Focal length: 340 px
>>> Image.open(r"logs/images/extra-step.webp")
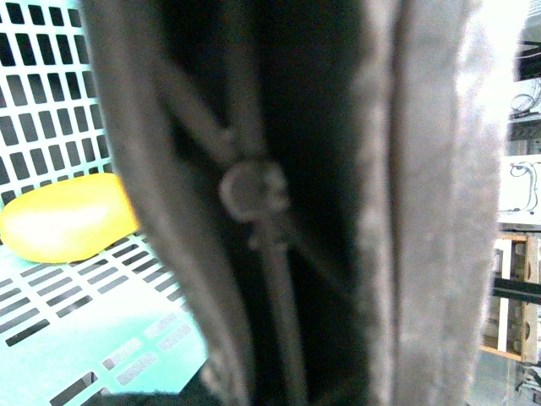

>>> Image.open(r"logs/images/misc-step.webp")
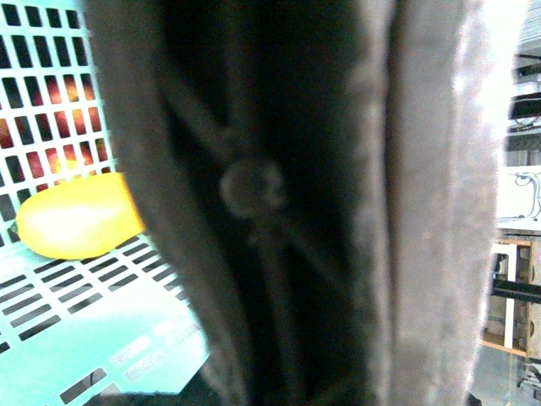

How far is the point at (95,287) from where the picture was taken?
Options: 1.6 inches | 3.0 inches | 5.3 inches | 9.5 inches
9.5 inches
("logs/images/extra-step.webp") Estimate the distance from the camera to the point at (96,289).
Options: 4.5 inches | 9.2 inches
9.2 inches
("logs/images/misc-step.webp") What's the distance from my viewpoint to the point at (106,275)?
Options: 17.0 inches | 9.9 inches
9.9 inches
